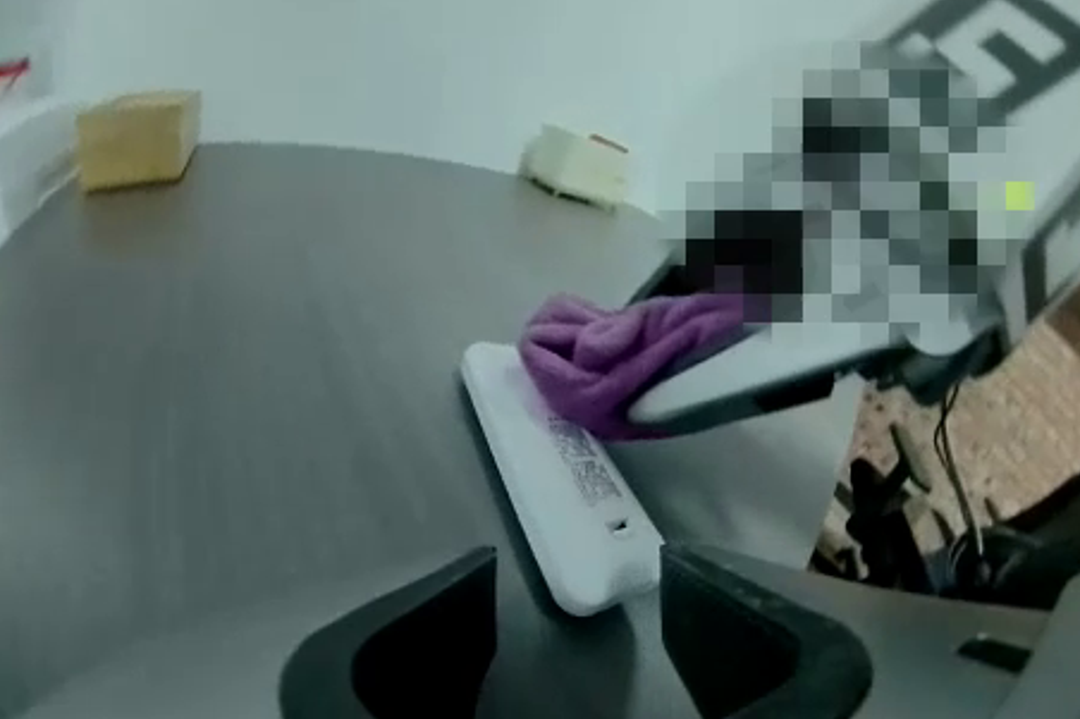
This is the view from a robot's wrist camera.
What's the grasp width for the remote in mm?
The real width of the remote is roughly 41 mm.
Could you estimate how far the cloth is from the camera in mm?
The depth at the cloth is 127 mm.
